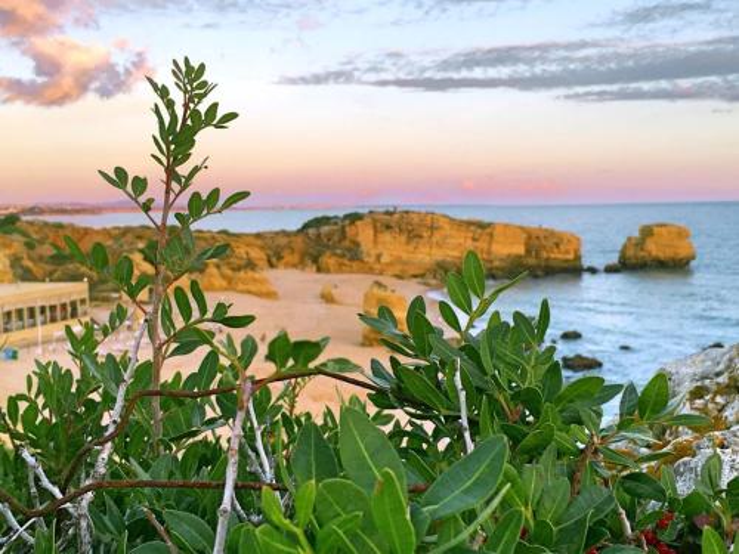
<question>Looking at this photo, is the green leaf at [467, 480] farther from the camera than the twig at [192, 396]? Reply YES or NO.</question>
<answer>NO</answer>
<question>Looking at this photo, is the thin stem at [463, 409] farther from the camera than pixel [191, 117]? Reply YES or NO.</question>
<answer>NO</answer>
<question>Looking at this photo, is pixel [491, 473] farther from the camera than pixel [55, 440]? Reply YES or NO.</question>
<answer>NO</answer>
